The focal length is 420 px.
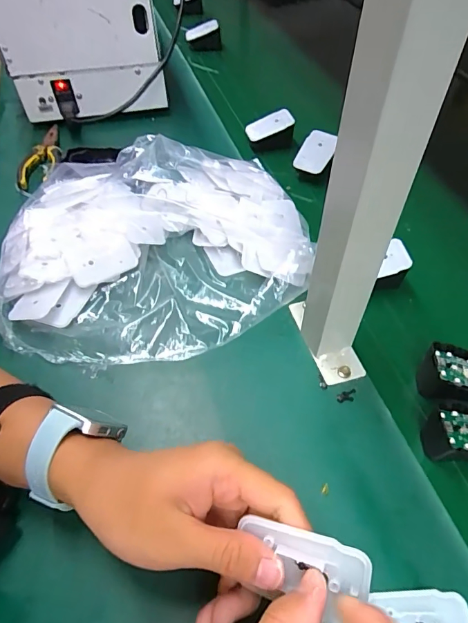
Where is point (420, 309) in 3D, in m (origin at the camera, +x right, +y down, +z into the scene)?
(0.199, -0.002, 0.437)

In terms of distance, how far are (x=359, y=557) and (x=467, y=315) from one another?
0.315 meters

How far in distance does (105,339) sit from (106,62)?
448 mm

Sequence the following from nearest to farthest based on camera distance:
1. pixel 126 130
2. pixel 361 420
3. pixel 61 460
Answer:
pixel 61 460 < pixel 361 420 < pixel 126 130

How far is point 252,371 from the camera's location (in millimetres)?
381

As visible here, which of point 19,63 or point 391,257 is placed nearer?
point 391,257

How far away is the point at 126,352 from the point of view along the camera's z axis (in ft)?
1.280

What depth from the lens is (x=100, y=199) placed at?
0.487 m

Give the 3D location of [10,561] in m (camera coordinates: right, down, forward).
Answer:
(-0.155, 0.175, 0.287)

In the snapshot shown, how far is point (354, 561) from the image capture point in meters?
0.190

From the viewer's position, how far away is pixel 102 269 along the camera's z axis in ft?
1.443

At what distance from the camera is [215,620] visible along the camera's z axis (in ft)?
0.690

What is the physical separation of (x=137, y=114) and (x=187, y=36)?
0.323m

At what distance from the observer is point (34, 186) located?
55.5 cm

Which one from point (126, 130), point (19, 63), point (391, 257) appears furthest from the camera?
point (126, 130)

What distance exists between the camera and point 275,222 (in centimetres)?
46.7

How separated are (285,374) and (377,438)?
0.315ft

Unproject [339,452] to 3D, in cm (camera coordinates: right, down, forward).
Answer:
(8.7, 11.5, 33.2)

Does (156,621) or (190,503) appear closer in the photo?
(190,503)

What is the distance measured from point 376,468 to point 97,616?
0.223m

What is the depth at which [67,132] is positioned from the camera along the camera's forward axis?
2.180 ft

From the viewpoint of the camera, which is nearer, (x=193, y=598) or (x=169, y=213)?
(x=193, y=598)

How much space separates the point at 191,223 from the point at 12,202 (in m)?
0.258
